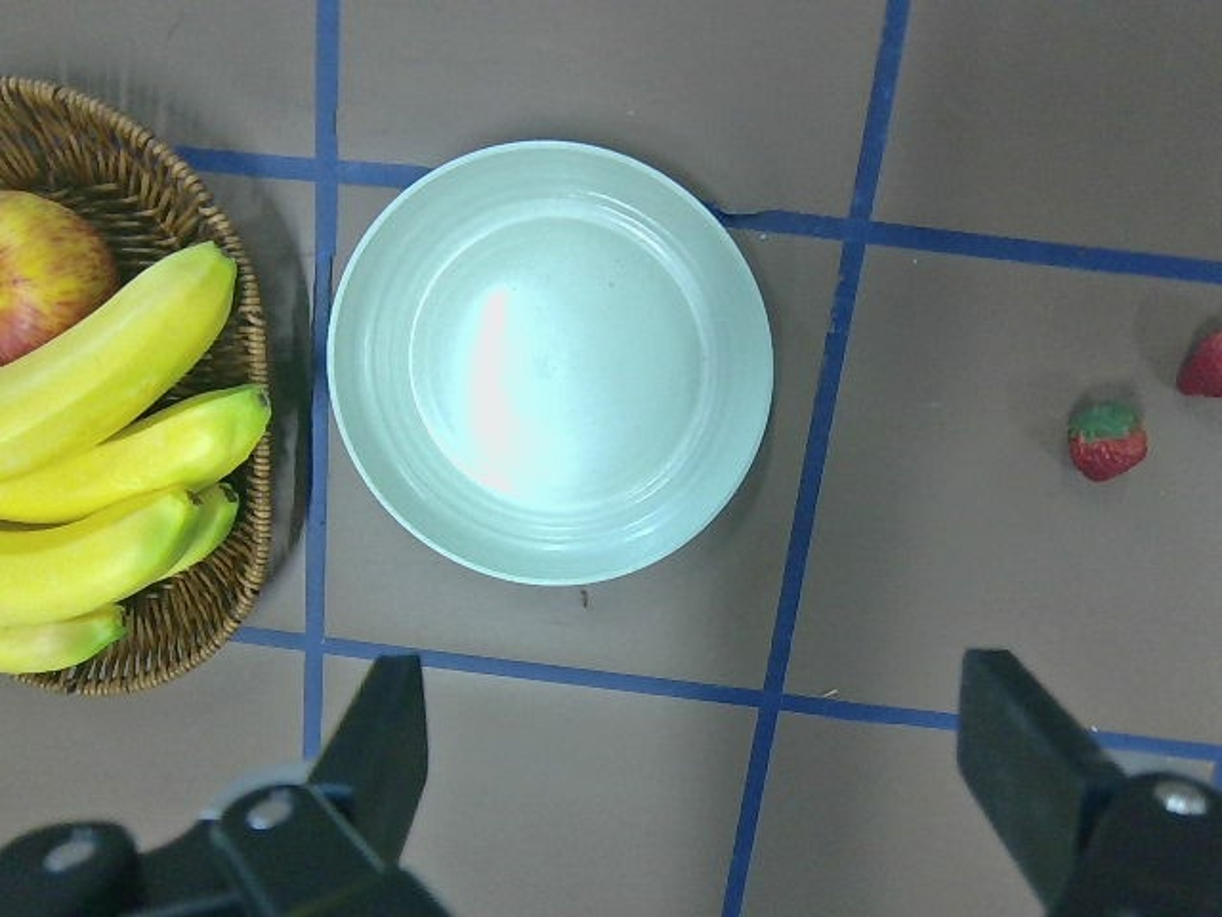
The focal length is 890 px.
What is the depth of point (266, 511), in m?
0.406
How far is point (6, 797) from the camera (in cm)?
50.3
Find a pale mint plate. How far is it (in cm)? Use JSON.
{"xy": [548, 344], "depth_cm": 41.1}
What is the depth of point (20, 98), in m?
0.362
